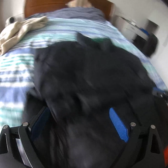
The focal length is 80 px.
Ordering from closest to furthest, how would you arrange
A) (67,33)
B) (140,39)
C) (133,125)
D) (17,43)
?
(133,125) < (17,43) < (67,33) < (140,39)

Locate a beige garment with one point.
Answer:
(19,33)

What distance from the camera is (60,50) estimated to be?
250 mm

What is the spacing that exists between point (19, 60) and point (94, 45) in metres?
0.335

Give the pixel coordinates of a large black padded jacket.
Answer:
(90, 72)

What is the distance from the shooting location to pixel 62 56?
0.228 m

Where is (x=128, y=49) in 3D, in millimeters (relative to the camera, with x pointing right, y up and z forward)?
(356, 270, 516)

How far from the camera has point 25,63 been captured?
0.700ft

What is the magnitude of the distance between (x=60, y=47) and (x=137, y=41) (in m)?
2.295

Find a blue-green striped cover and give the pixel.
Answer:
(2, 77)

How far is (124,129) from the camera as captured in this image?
0.063m

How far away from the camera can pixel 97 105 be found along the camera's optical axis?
0.161 m

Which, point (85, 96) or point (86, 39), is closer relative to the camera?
point (85, 96)

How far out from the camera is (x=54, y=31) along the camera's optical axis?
17.44 inches

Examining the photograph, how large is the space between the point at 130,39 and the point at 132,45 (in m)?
1.442

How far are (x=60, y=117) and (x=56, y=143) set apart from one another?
0.180ft

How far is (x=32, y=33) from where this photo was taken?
1.270ft

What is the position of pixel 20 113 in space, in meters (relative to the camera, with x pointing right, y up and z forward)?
(-0.145, -0.066, 0.130)

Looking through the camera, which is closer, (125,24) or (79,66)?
(79,66)

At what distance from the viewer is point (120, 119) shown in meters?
0.078
